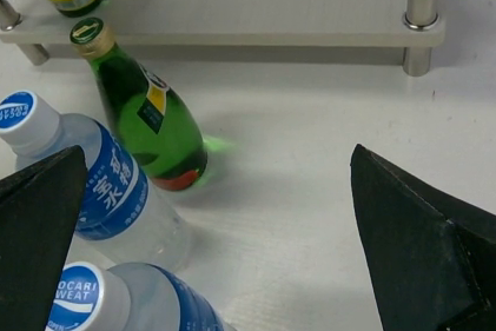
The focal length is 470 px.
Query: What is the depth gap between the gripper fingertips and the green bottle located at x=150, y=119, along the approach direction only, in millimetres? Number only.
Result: 137
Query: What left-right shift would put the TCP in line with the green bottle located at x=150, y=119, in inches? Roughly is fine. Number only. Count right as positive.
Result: -2
